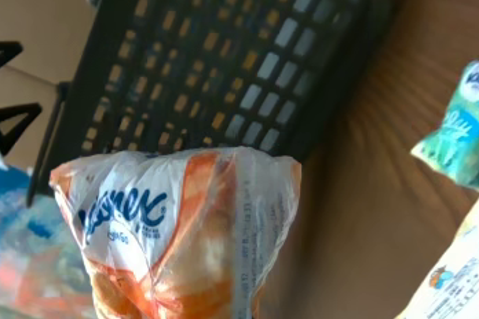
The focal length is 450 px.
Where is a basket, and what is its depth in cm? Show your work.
Pixel: (238, 28)
Edges: (75, 73), (386, 25)
Size in the image = √((386 − 75)² + (73 − 25)²) = 315 px
Real size ≈ 31.5 cm
Depth = focal length × real size / size in the image = 450 × 31.5 / 315 = 45.0 cm
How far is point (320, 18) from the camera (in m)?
0.434
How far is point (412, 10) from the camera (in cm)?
42.6
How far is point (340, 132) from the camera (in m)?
0.468
